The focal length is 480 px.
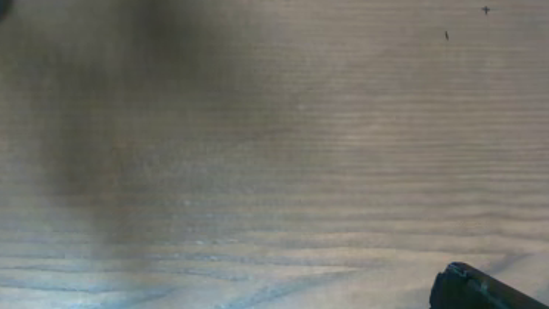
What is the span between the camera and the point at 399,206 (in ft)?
1.006

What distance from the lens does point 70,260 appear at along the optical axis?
24.9 cm

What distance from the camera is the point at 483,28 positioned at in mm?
343

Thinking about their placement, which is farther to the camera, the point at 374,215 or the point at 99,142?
the point at 374,215

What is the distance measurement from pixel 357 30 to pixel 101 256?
21.0 centimetres

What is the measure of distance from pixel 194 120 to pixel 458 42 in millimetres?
188

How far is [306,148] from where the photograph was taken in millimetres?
295

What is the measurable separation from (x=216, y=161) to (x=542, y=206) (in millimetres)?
214

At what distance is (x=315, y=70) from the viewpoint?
304 mm

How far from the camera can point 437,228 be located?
312 millimetres

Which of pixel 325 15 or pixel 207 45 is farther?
pixel 325 15

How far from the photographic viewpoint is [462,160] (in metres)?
0.324

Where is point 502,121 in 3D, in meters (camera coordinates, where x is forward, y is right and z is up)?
(0.336, 0.149, 0.022)

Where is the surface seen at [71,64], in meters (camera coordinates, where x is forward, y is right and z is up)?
(0.262, -0.117, 0.052)

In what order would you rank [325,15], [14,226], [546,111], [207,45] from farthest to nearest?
[546,111] > [325,15] > [207,45] > [14,226]

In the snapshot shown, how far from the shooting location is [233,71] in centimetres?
28.9

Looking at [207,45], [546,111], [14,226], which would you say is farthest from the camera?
[546,111]

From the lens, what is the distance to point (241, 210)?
0.279 m

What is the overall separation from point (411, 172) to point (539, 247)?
96 mm

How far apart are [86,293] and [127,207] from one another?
0.049 meters

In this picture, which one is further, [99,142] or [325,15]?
[325,15]

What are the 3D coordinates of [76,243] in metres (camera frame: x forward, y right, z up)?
(0.251, -0.107, -0.048)

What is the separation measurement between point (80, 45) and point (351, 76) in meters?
0.168
